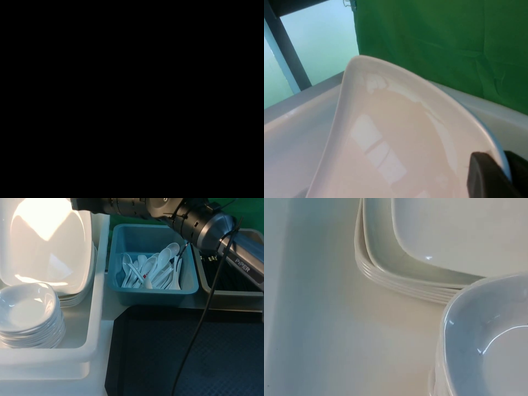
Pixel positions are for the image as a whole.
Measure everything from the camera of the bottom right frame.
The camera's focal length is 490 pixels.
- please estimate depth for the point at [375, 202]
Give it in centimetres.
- 45.3 centimetres
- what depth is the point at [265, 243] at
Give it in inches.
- 17.8 inches
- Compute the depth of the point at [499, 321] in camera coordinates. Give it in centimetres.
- 34.5 centimetres
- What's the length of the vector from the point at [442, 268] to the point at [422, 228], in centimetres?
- 4.0 centimetres
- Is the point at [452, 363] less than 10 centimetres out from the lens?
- no
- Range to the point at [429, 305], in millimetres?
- 466 millimetres
